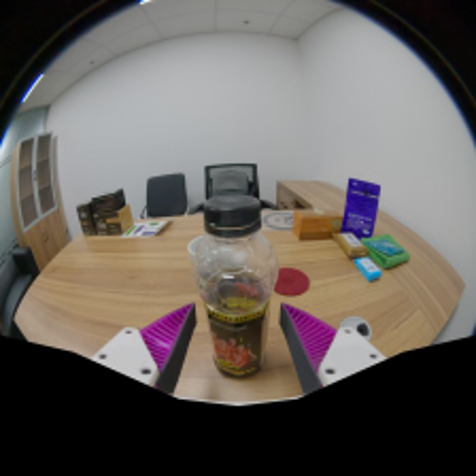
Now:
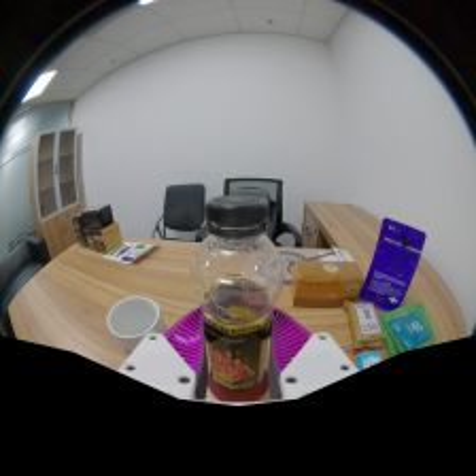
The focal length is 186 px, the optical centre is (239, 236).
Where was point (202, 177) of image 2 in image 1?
[182, 167]
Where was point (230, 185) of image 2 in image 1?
[210, 172]
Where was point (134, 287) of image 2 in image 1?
[170, 249]
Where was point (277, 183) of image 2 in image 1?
[252, 167]
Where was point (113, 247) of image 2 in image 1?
[128, 227]
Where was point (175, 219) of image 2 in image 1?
[158, 208]
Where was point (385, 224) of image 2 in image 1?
[350, 182]
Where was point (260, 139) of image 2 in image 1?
[232, 129]
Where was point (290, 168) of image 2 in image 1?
[260, 153]
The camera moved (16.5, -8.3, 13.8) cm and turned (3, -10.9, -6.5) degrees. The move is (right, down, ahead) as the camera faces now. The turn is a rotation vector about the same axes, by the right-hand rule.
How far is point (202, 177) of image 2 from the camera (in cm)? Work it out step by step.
Match in image 1: (182, 167)
Lens distortion: too large to triangulate
Depth by eye ≈ 156.9 cm
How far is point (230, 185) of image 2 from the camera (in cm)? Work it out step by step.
Match in image 1: (210, 172)
Lens distortion: small
Corrected for the turn = (210, 172) rotated by (-3, 10.9, 6.5) degrees = (252, 182)
Parallax in x = 252 − 230 = 22 px
Pixels from centre = 252 − 239 = 13 px
Depth = (focal length × move right − pixels from centre × move ahead) / parallax = (186 × 16.5 − 13 × 13.8) / 22 = (3069 − 179.4) / 22 = 2889.6 / 22 = 131.3 cm
